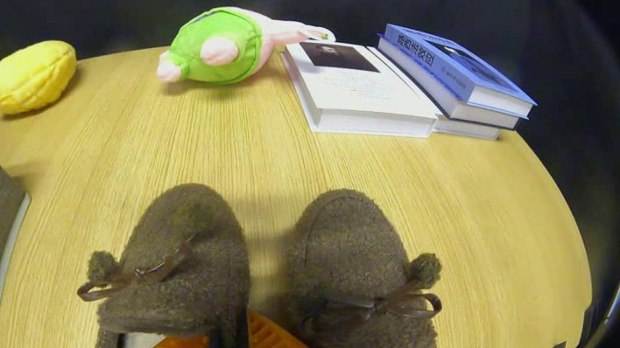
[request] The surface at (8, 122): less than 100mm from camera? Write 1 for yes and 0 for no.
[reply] 0
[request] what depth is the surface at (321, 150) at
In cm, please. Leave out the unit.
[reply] 30.2
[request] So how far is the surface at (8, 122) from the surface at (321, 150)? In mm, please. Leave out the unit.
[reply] 494
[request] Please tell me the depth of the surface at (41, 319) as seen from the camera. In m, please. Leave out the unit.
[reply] 0.115
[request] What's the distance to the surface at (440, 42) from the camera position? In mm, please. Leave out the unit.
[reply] 444
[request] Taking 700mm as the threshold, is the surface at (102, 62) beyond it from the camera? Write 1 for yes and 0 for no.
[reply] 0
